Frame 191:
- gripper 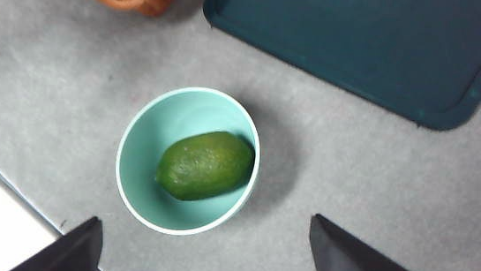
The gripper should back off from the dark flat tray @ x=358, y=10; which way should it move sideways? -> left
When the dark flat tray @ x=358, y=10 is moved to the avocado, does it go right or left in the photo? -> left
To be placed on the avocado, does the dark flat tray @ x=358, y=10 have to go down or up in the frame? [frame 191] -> down
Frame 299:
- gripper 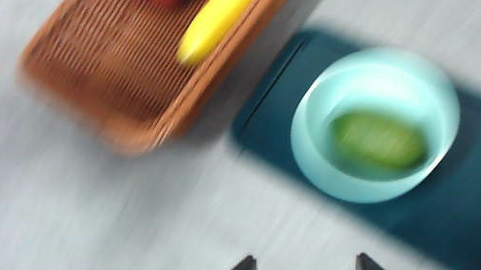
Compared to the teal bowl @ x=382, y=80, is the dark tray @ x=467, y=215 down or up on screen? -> down
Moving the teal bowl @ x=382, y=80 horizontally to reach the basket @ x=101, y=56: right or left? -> left
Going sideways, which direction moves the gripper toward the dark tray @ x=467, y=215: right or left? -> right
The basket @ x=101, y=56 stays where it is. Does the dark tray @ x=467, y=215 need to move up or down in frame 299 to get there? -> up
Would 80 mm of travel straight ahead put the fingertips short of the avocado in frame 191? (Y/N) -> Y.
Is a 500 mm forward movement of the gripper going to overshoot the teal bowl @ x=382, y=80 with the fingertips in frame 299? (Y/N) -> Y.
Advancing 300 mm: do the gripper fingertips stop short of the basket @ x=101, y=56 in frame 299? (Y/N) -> Y.
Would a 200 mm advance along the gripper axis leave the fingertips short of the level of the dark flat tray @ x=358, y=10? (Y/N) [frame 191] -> Y.
